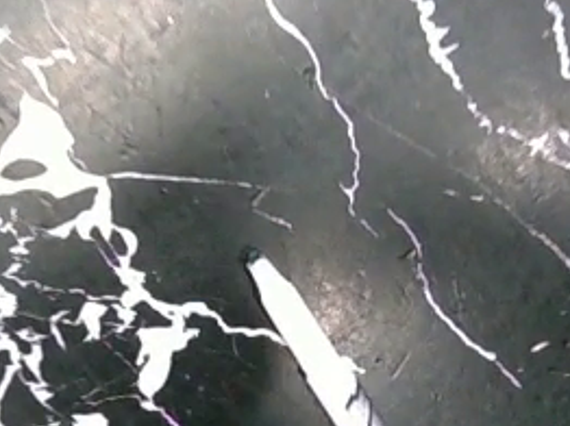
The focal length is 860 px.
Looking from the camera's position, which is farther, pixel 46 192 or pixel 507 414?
pixel 507 414

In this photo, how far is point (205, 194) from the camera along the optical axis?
18.9 cm

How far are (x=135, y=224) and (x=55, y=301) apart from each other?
2.5 cm

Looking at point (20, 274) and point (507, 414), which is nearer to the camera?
point (20, 274)

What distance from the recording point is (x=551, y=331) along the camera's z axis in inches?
8.04

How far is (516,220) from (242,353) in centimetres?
7.0

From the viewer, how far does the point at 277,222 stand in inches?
7.55

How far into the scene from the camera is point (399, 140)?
195mm

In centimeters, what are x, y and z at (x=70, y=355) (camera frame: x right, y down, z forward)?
(-4.8, 3.2, 18.7)

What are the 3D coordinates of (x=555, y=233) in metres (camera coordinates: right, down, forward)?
(0.062, 0.005, 0.202)

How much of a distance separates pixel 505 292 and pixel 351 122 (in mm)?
54

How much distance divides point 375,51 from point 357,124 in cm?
1.6

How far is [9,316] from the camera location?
0.184 metres

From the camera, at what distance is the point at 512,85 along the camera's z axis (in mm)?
198

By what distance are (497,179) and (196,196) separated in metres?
0.068

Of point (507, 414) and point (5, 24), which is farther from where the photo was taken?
point (507, 414)

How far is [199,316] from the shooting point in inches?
7.51

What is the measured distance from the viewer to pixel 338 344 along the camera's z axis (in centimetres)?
19.6

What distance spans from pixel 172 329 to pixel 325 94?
0.201 ft

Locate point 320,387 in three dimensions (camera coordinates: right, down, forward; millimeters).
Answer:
(8, 41, 196)

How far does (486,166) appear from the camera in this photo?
0.651 ft
